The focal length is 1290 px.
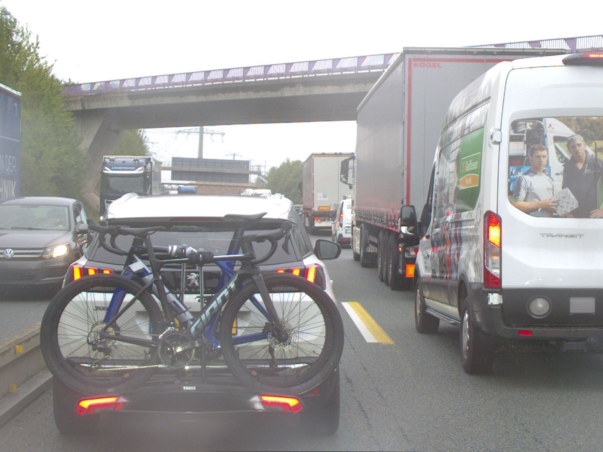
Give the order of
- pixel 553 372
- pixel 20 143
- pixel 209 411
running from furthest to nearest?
1. pixel 20 143
2. pixel 553 372
3. pixel 209 411

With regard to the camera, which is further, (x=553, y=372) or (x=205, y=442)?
(x=553, y=372)

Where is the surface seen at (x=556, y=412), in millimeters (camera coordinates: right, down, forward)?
(1975, 1436, 10013)

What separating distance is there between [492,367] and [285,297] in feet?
12.1

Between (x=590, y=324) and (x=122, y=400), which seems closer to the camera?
(x=122, y=400)

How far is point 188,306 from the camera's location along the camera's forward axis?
720cm

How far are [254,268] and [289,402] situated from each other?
74 cm

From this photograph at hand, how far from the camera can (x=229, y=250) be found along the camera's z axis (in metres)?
7.08

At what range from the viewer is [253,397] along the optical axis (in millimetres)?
6888

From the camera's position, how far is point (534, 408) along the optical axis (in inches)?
402

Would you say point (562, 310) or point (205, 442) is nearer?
point (205, 442)

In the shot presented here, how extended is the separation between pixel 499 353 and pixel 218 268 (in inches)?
163

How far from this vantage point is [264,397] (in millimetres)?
6949

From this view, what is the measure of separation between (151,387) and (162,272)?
24.2 inches

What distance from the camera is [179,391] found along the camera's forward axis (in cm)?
689

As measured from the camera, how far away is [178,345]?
22.7 feet

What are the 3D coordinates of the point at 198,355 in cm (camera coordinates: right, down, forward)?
(-55, 69, 692)

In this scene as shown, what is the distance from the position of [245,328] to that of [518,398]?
3.97 meters

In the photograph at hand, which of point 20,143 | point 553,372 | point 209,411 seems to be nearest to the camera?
point 209,411

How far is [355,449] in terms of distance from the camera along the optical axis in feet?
22.8

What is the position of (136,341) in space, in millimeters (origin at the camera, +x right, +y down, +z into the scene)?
(-900, 625, 7046)

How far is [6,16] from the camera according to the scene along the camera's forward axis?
202 ft

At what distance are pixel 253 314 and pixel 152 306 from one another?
721 millimetres
